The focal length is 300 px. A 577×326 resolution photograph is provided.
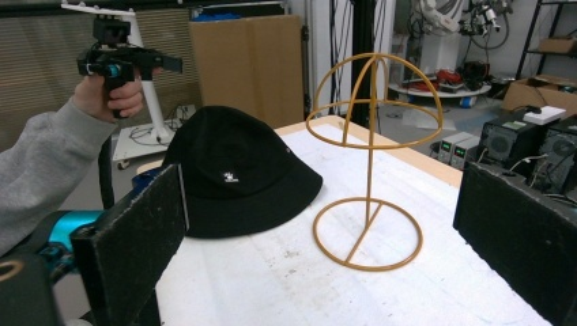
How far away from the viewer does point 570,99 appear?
2336 mm

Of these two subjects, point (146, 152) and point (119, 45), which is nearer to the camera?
point (119, 45)

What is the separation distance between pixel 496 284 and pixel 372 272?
14.2 centimetres

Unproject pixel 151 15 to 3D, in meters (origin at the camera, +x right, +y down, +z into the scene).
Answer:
(-1.102, -1.191, 2.376)

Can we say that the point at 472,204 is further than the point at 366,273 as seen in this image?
No

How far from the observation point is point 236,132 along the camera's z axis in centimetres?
51.4

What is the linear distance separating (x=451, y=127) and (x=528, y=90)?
27.61 inches

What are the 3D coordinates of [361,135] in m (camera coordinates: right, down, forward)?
(0.190, -0.072, 0.770)

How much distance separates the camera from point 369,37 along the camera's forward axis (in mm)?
1550

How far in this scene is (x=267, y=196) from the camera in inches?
19.61

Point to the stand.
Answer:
(370, 159)

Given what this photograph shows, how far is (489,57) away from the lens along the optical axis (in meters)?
3.549

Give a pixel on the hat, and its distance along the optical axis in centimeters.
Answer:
(232, 179), 48.8 centimeters

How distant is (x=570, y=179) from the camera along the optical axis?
1606 millimetres

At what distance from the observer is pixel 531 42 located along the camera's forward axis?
3.305 m

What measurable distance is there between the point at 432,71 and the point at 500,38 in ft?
2.917

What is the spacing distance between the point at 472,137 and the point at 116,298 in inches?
92.32

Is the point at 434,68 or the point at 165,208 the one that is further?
the point at 434,68

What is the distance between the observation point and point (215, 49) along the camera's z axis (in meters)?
2.104
